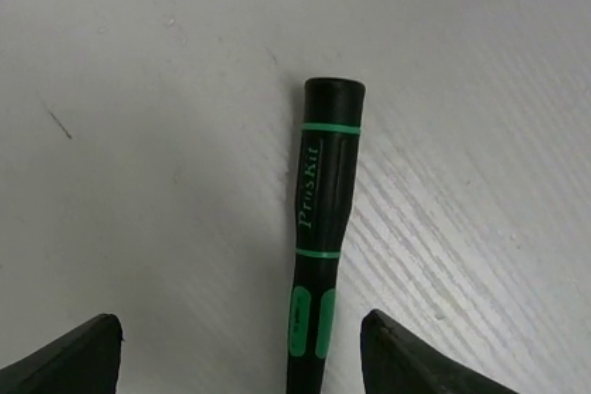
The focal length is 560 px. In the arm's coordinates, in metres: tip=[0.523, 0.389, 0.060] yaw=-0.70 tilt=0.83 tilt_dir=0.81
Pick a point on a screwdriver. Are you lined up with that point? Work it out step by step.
Screwdriver: at (332, 110)
Where the gripper would land, going straight down: (237, 309)
Error right in the picture ≈ 0.025 m
Error up in the picture ≈ 0.055 m
Picture right, in the arm's axes = (cos(yaw), sin(yaw)) = (cos(-0.70), sin(-0.70)) = (0.765, -0.644)
Picture up, in the arm's axes = (-sin(yaw), cos(yaw)) = (0.644, 0.765)
Move = error right × picture right + error up × picture up = 0.025 × (0.765, -0.644) + 0.055 × (0.644, 0.765) = (0.055, 0.026) m
New position = tip + move = (0.523, 0.389) + (0.055, 0.026) = (0.578, 0.415) m
Distance to move = √(0.055² + 0.026²) = 0.061 m
Lined up (within 0.02 m)? 0.061 ≥ 0.02, so no
